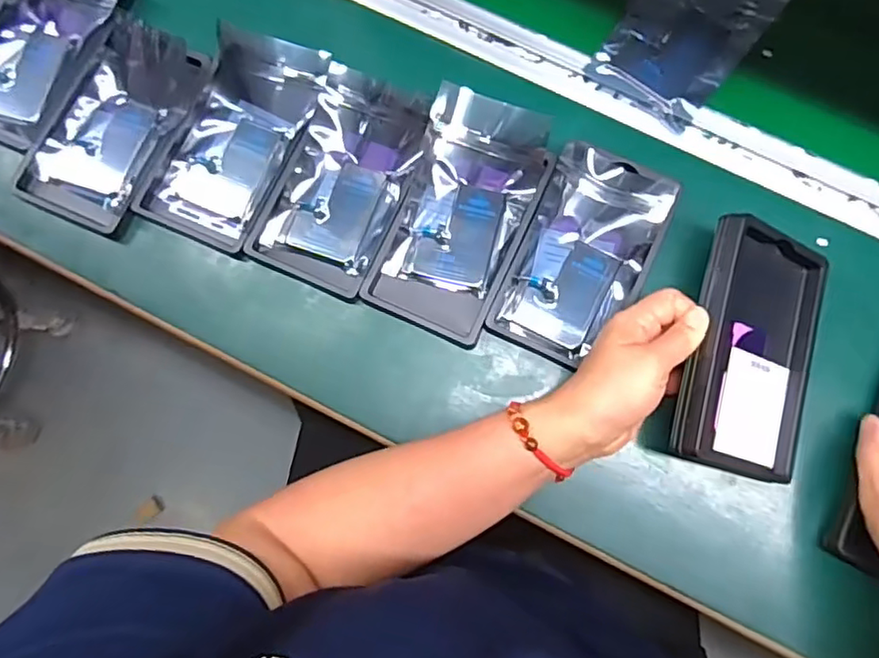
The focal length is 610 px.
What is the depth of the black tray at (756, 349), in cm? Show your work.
Opposite edges: (775, 229), (726, 471)
Actual span ≈ 16.4 cm
Apparent span = √((775 - 726)² + (471 - 229)²) = 247 px
Depth = focal length × actual span / apparent span = 610 × 16.4 / 247 = 40.5 cm
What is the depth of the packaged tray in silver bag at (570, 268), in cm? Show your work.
Opposite edges: (630, 162), (543, 356)
Actual span ≈ 15.4 cm
Apparent span = √((630 - 543)² + (356 - 162)²) = 213 px
Depth = focal length × actual span / apparent span = 610 × 15.4 / 213 = 44.1 cm
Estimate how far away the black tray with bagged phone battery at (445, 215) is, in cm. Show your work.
Opposite edges: (502, 102), (420, 327)
Actual span ≈ 17.5 cm
Apparent span = √((502 - 420)² + (327 - 102)²) = 239 px
Depth = focal length × actual span / apparent span = 610 × 17.5 / 239 = 44.7 cm
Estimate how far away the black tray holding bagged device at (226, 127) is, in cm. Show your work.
Opposite edges: (281, 41), (189, 237)
Actual span ≈ 16.5 cm
Apparent span = √((281 - 189)² + (237 - 41)²) = 217 px
Depth = focal length × actual span / apparent span = 610 × 16.5 / 217 = 46.4 cm
